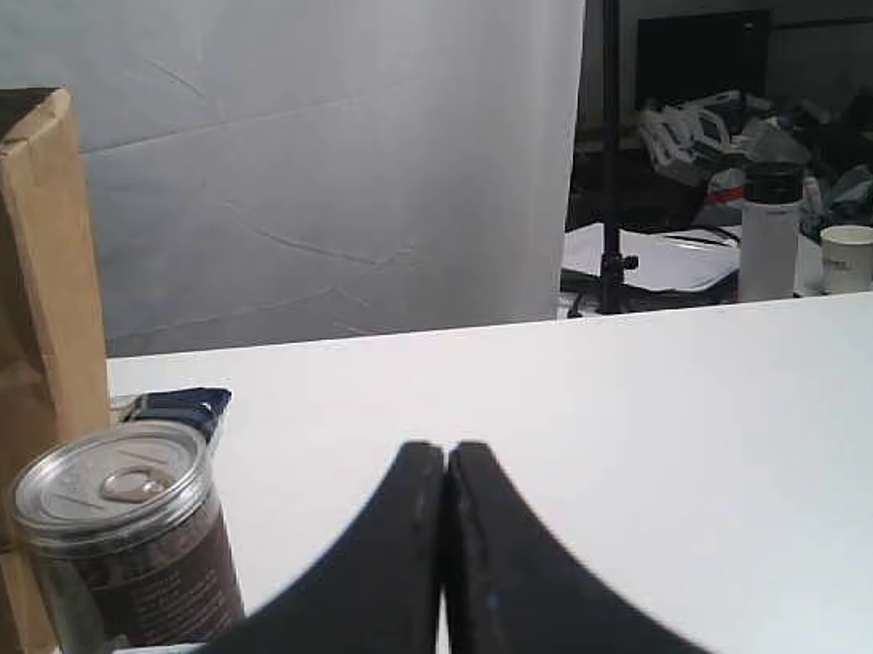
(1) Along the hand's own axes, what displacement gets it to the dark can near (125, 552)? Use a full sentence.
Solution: In the end effector's own frame, reaching the dark can near (125, 552) takes a move of 107 millimetres to the left, 97 millimetres down and 129 millimetres forward.
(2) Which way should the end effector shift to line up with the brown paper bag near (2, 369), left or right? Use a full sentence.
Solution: To grasp the brown paper bag near (2, 369), the jaws have to slide left.
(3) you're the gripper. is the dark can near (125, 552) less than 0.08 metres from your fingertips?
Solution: Nope.
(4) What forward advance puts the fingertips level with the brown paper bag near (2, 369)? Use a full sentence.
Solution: Moving straight along its axis, the tool tip reaches the level of the brown paper bag near (2, 369) after 230 millimetres.
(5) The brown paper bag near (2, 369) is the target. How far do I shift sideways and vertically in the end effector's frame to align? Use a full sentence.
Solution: To center the brown paper bag near (2, 369) on the tool axis, the gripper moves 194 millimetres to the left and 72 millimetres down.
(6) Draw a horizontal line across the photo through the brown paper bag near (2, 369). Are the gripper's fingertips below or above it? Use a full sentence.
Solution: The gripper's fingertips appear below the brown paper bag near (2, 369) in the photo.
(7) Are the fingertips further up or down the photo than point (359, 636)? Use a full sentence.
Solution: In the photo, the fingertips appear further up.
